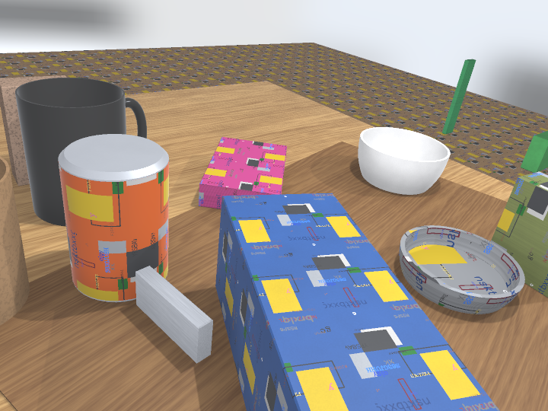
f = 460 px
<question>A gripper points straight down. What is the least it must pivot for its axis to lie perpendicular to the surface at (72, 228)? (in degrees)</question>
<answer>90°</answer>
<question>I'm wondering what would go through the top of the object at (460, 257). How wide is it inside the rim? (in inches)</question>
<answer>4.0 inches</answer>
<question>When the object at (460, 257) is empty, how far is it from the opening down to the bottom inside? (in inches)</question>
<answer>0.7 inches</answer>
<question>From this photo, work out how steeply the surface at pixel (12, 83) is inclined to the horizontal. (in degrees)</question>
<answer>1°</answer>
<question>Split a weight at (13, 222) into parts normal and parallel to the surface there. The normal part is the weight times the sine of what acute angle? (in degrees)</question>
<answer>0°</answer>
